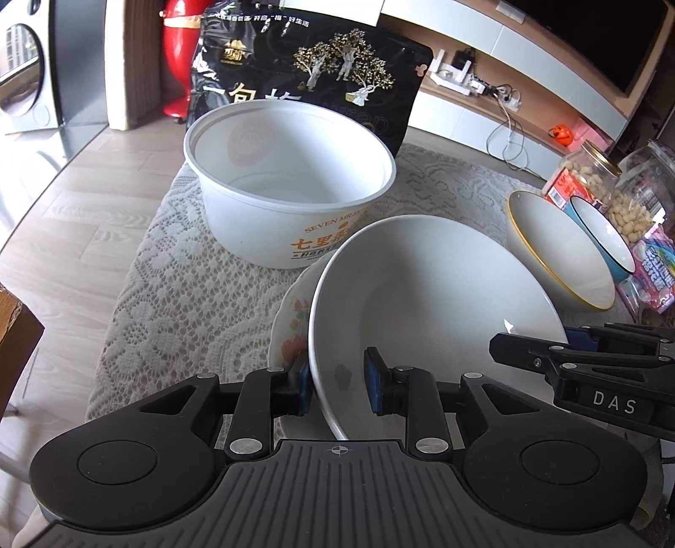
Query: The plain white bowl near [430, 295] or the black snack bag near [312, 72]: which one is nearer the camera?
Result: The plain white bowl
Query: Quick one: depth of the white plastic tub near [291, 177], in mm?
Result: 293 mm
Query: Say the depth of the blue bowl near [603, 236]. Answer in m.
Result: 0.347 m
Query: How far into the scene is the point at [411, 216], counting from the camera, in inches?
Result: 6.7 in
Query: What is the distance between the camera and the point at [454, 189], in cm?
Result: 37.8 cm
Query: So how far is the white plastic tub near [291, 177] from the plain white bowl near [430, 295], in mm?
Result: 182 mm
